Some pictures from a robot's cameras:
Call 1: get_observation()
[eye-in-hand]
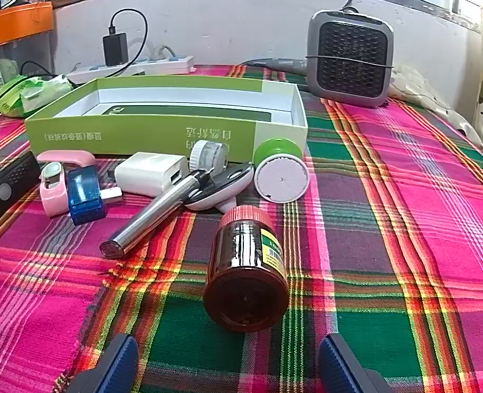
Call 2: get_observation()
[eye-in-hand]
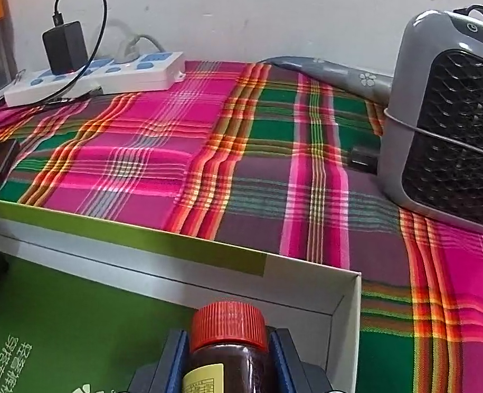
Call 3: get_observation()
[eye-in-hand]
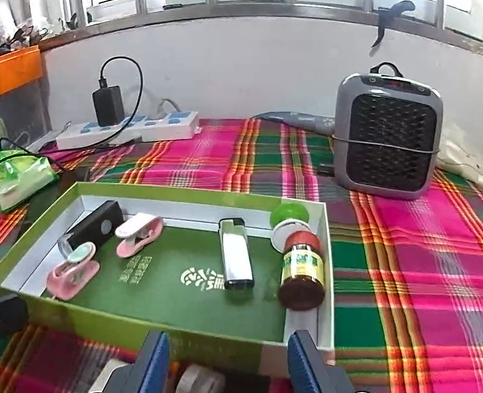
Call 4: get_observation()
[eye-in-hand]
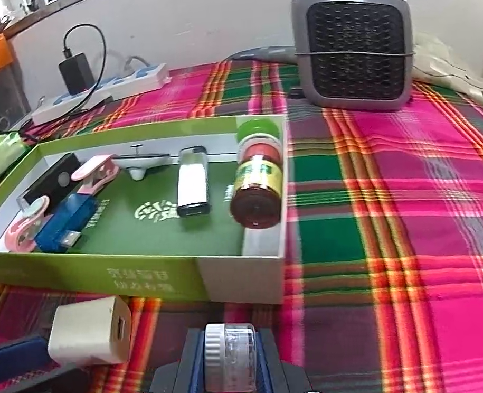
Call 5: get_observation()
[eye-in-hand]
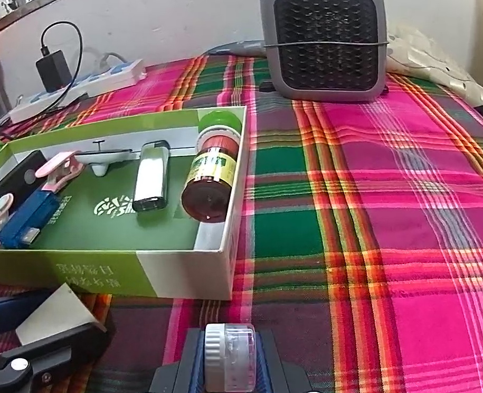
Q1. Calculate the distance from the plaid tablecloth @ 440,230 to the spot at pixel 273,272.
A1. approx. 10.2 centimeters

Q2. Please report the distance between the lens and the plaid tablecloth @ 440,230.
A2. approx. 16.3 centimeters

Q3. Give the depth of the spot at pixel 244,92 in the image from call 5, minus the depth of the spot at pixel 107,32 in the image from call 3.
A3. -20.0 centimeters

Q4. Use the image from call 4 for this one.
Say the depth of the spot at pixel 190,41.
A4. approx. 53.7 centimeters

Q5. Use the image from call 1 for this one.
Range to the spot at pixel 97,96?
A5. approx. 36.1 centimeters

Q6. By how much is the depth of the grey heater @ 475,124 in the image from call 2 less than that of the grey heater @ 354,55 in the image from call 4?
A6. 13.2 centimeters

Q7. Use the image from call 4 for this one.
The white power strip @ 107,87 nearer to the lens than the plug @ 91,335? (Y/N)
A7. N

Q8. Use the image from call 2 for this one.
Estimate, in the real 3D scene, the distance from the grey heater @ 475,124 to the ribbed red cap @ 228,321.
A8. approx. 16.0 centimeters

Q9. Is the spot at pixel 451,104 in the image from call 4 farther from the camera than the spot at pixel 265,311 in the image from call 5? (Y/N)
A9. Y

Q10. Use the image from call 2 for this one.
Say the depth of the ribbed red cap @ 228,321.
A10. approx. 9.9 centimeters

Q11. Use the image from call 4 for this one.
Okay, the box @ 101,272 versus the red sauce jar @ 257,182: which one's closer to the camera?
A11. the box

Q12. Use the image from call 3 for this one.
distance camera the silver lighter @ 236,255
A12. approx. 24.0 centimeters

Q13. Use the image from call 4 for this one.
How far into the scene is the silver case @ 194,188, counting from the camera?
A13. approx. 21.8 centimeters

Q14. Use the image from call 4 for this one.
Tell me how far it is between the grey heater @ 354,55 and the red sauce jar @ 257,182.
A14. approx. 18.4 centimeters

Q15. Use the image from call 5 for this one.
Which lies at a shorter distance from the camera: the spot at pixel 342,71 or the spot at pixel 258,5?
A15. the spot at pixel 342,71

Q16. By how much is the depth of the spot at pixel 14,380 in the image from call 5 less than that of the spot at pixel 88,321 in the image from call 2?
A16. 5.3 centimeters

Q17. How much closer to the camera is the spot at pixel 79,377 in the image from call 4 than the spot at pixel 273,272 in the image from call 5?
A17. 5.3 centimeters

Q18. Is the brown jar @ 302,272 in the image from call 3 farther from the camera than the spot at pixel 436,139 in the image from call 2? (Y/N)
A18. Y

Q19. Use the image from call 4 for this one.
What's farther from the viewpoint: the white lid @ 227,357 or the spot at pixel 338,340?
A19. the spot at pixel 338,340

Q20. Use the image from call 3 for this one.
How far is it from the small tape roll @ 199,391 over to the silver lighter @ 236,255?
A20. approx. 11.6 centimeters

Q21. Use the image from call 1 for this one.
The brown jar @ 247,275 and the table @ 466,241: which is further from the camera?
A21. the table

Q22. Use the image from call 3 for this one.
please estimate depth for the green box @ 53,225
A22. approx. 25.9 centimeters

